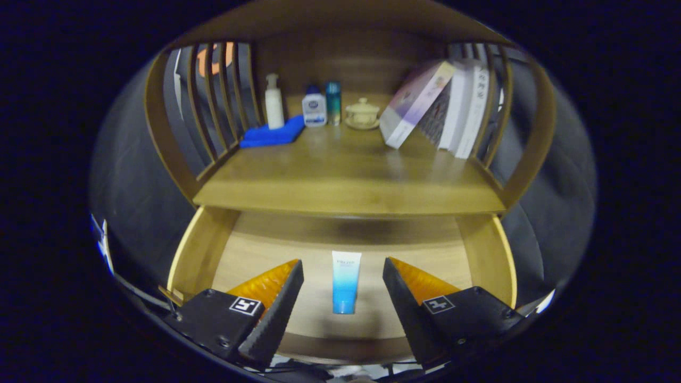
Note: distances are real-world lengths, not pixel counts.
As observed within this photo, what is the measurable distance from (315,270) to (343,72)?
19.78 inches

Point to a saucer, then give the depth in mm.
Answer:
[363,127], 379 mm

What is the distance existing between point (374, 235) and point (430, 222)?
0.387 ft

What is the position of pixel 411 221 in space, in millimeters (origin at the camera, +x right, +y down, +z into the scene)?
(127, 58, 307)

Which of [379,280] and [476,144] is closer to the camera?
[379,280]

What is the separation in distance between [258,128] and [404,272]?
459mm

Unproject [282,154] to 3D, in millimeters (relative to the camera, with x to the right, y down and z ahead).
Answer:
(-122, -89, 307)

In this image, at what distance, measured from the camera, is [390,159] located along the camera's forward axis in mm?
285

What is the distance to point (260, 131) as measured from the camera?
33.6 cm

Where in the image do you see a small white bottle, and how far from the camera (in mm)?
(314,109), 374 mm

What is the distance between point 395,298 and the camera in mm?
100

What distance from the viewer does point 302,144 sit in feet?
1.11

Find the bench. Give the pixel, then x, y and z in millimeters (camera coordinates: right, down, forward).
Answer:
[346,181], at (1, -22, 241)

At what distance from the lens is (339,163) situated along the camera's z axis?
0.28 meters

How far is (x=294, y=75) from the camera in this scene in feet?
1.07

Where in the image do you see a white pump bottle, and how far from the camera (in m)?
(274, 106), 0.358 m

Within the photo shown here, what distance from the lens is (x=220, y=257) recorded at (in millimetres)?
242

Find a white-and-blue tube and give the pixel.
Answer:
(345, 282)

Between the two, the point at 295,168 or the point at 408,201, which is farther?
the point at 295,168

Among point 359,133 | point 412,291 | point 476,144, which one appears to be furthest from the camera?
point 359,133

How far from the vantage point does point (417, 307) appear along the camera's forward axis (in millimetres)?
67

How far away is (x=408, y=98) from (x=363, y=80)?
158mm
